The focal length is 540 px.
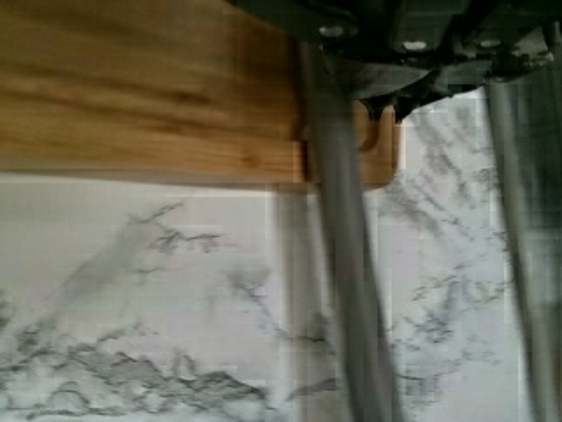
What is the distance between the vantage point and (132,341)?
0.527 feet

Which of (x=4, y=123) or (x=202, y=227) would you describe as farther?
(x=202, y=227)

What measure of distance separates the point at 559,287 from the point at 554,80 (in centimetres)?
11.8

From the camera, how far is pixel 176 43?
16.5 cm

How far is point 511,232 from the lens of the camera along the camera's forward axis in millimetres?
315

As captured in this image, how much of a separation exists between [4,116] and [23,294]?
0.046m

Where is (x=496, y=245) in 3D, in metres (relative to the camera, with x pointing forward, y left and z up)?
(0.306, -0.122, -0.019)

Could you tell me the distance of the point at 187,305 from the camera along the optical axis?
17.4 centimetres

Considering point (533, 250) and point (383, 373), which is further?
point (533, 250)

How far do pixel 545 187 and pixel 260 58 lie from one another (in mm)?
203

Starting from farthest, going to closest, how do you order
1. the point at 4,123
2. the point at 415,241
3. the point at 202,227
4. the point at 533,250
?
the point at 533,250 → the point at 415,241 → the point at 202,227 → the point at 4,123

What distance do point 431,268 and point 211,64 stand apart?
151 millimetres

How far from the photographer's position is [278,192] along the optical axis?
20.5cm

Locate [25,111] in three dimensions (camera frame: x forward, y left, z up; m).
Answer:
(0.134, 0.062, 0.024)

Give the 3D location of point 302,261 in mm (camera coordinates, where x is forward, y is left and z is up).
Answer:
(209, -8, -19)

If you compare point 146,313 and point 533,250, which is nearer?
point 146,313

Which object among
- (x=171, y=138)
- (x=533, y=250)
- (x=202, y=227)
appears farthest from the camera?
(x=533, y=250)

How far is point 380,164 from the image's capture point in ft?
0.709

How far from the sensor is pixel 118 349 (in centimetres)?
15.8

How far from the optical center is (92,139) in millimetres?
144

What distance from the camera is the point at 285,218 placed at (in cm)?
20.6

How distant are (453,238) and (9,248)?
0.210 m

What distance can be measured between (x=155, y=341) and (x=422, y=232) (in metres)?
0.147
